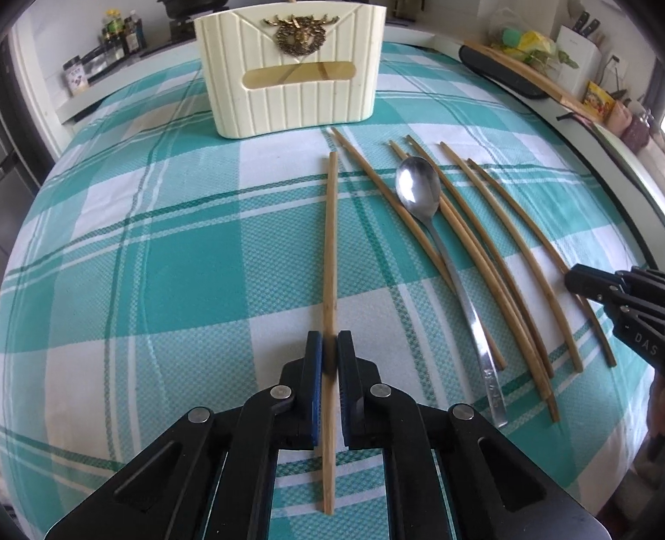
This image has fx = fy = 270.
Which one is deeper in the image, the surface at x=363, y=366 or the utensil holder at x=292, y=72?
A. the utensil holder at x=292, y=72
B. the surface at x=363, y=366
A
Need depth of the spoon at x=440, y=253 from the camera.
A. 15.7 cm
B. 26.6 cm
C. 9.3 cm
A
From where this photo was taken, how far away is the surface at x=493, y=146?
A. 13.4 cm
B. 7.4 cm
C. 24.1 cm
C
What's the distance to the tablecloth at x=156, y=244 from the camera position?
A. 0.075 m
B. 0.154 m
B
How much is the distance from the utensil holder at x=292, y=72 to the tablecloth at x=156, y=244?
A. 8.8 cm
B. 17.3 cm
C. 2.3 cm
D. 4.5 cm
B
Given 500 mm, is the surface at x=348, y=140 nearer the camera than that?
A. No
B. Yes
B
